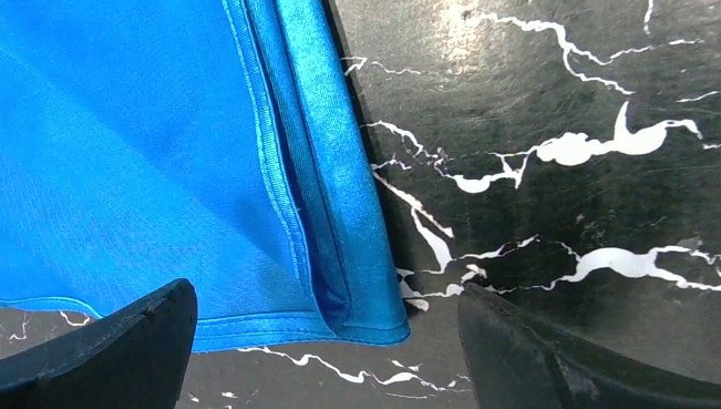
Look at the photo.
Can you estimate how far the surface at column 686, row 70 is from the surface at column 707, row 159? Answer: 22 mm.
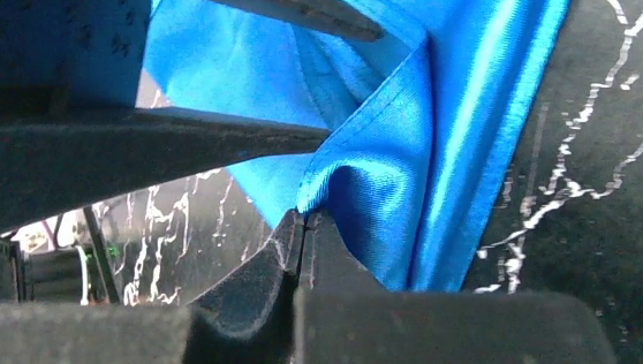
Can you estimate how far the surface at column 363, row 146 is from the surface at column 347, row 70? Answer: 54 mm.
